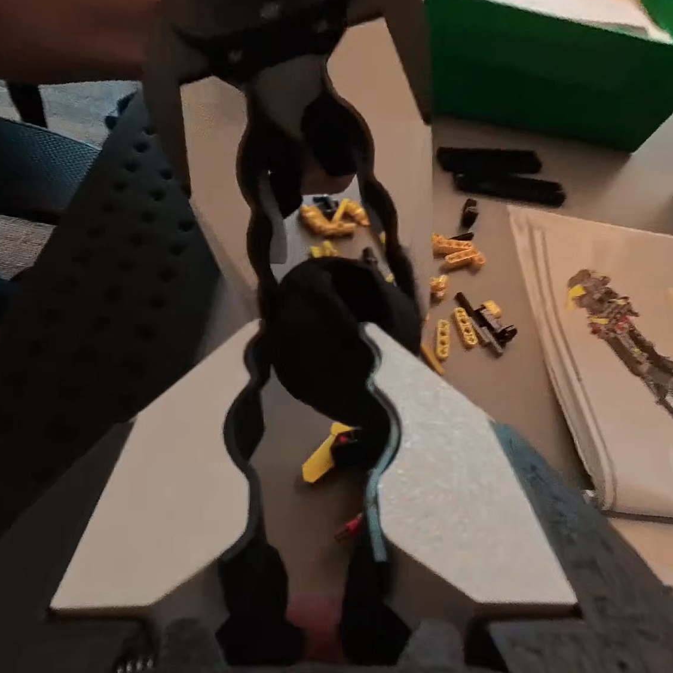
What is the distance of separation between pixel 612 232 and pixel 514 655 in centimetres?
46.9

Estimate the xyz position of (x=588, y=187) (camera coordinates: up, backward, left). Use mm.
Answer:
(138, -484, -238)

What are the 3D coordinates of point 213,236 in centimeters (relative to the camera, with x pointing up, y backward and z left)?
(3.3, -16.9, 4.4)

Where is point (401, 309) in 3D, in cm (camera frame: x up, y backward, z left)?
(0.7, -15.3, -2.0)

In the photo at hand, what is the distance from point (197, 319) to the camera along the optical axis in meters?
0.281

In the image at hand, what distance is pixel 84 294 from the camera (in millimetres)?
265

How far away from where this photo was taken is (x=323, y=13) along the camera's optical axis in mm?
176

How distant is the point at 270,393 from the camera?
0.911ft

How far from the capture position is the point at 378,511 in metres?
0.074

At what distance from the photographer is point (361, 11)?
0.573ft

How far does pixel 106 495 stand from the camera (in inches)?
2.97

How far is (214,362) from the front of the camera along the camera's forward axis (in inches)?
4.37

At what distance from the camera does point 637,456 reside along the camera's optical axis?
0.291 m
